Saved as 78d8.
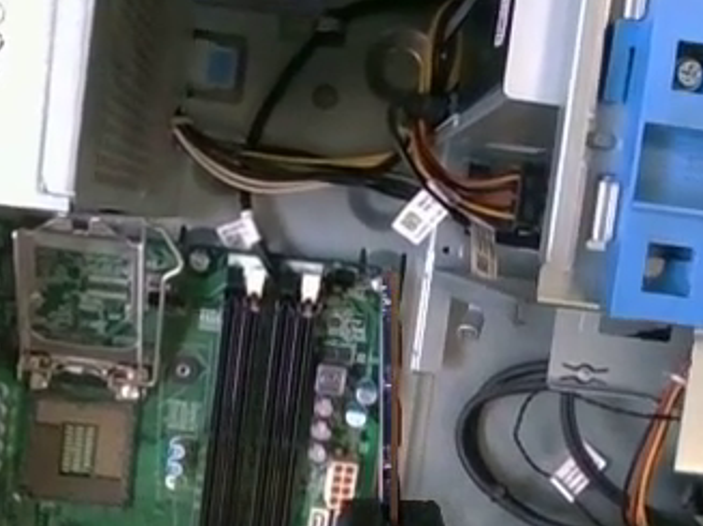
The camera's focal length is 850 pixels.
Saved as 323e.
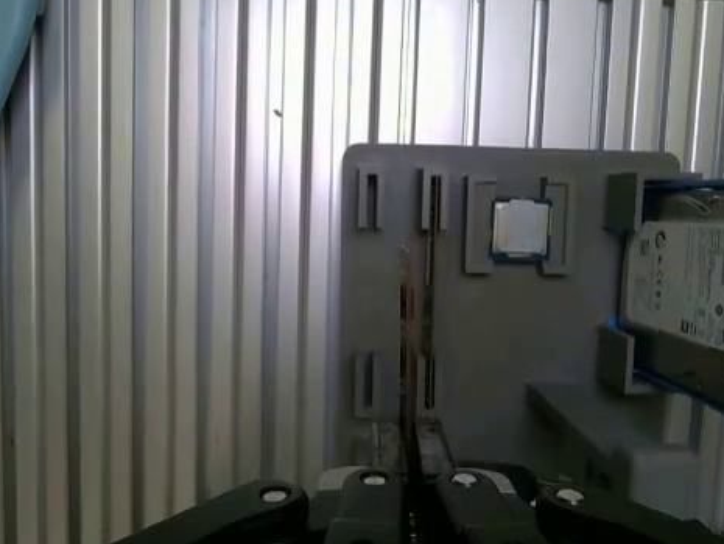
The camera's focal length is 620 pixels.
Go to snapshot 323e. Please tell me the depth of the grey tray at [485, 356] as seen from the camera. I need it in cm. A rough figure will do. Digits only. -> 38
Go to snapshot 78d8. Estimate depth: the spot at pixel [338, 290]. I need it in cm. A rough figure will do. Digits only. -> 33
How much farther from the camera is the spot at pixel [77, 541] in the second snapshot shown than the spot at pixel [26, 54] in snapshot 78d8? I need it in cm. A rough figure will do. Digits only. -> 20
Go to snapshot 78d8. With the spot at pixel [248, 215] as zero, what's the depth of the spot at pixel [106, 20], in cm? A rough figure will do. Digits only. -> -13
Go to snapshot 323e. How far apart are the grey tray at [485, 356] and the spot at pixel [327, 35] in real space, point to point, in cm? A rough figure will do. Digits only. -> 21
